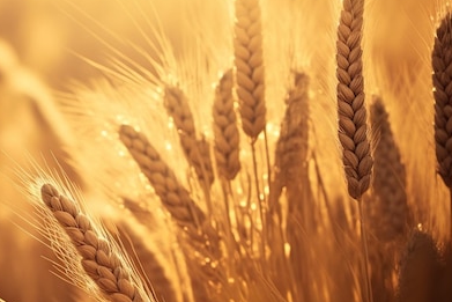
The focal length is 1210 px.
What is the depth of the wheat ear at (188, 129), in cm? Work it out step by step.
Edge pixels: (168, 85), (210, 185)
Actual size ≈ 6.0 cm
Apparent size = √((210 - 168)² + (185 - 85)²) = 108 px
Distance from the camera = focal length × actual size / apparent size = 1210 × 6.0 / 108 = 67.2 cm
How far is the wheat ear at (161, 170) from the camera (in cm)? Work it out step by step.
Edge pixels: (123, 124), (196, 227)
Actual size ≈ 6.9 cm
Apparent size = √((196 - 123)² + (227 - 124)²) = 126 px
Distance from the camera = focal length × actual size / apparent size = 1210 × 6.9 / 126 = 66.3 cm
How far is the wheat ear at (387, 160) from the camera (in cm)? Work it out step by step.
Edge pixels: (381, 97), (385, 241)
Actual size ≈ 8.1 cm
Apparent size = √((385 - 381)² + (241 - 97)²) = 144 px
Distance from the camera = focal length × actual size / apparent size = 1210 × 8.1 / 144 = 68.1 cm
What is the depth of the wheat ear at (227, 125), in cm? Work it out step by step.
Edge pixels: (223, 73), (228, 181)
Actual size ≈ 5.8 cm
Apparent size = √((228 - 223)² + (181 - 73)²) = 108 px
Distance from the camera = focal length × actual size / apparent size = 1210 × 5.8 / 108 = 65.0 cm
